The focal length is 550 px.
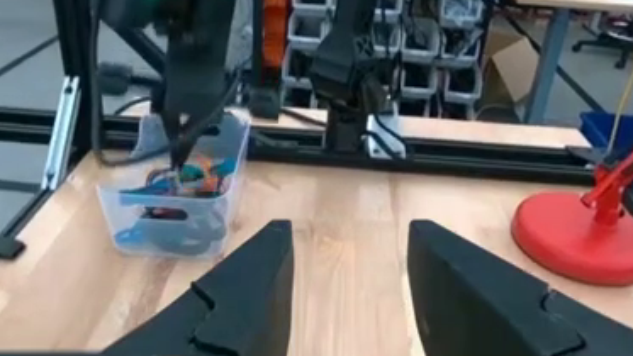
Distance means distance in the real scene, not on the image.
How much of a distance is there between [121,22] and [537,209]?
497 millimetres

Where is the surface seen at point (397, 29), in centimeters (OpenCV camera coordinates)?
(34.0, -62.6, 229.3)

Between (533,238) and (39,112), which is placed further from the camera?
(39,112)

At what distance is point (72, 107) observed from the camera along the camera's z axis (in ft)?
2.291

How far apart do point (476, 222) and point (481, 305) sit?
61.7cm

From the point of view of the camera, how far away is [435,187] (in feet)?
2.396

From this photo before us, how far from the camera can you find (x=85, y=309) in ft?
1.665

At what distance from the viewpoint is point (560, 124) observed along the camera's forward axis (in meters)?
2.875

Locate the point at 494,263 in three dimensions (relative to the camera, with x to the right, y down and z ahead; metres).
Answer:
(0.027, 0.013, 0.086)

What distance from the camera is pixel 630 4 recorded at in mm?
2067

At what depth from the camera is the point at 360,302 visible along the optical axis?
1.774ft

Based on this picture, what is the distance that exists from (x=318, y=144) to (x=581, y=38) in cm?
400.7

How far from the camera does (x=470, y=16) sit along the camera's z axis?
2168mm

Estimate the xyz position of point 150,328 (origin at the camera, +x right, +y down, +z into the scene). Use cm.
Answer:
(-2.0, 1.8, 6.5)

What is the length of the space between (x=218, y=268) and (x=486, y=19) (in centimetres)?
233.3

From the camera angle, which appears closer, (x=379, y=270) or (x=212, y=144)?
(x=379, y=270)

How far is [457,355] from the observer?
8.4 centimetres

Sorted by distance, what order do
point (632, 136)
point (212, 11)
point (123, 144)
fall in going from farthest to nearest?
1. point (632, 136)
2. point (123, 144)
3. point (212, 11)

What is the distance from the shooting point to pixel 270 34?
2.576 m

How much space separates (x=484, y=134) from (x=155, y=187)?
51.0cm

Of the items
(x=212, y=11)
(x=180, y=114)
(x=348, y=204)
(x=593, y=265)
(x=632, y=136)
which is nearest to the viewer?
(x=212, y=11)

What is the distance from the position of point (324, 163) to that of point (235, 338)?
69.7cm
